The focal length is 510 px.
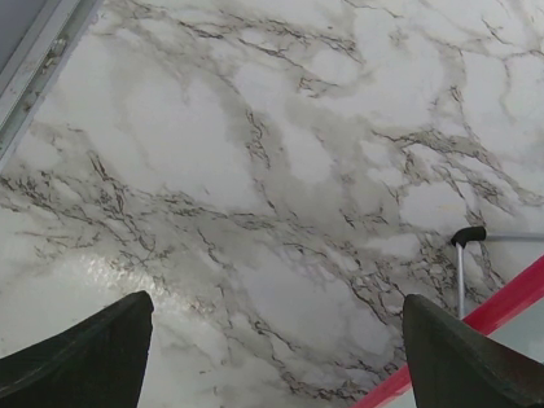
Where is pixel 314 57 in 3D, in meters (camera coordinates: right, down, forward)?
(0.031, -0.104, 0.369)

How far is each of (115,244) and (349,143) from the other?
17.0 cm

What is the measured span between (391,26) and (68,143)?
0.248m

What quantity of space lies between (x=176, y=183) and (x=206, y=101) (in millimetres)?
59

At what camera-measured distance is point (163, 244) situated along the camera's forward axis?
1.035 ft

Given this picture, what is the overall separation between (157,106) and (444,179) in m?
0.209

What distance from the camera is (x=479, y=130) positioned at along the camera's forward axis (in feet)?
1.272

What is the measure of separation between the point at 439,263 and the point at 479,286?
3.6 centimetres

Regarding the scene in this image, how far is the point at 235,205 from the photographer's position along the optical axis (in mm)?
331

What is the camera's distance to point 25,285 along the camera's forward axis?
0.962 ft

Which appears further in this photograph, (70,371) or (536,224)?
(536,224)

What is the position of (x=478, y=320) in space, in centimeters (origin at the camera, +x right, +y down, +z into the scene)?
(5.3, 3.0, 12.6)

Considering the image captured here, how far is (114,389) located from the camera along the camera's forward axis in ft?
0.384

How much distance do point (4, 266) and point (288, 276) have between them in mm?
167

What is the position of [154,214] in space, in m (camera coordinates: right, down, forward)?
(-0.072, 0.007, 0.319)

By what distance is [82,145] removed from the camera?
319 mm

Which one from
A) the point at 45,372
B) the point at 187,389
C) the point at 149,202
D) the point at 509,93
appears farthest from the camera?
the point at 509,93

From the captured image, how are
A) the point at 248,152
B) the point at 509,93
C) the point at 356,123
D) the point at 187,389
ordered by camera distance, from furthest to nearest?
the point at 509,93, the point at 356,123, the point at 248,152, the point at 187,389

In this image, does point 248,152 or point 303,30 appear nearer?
point 248,152

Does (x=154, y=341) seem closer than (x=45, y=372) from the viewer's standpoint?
No

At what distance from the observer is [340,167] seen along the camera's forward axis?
354 mm

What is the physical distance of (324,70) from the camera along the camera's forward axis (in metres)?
0.369

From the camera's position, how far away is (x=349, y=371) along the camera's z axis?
1.055 feet
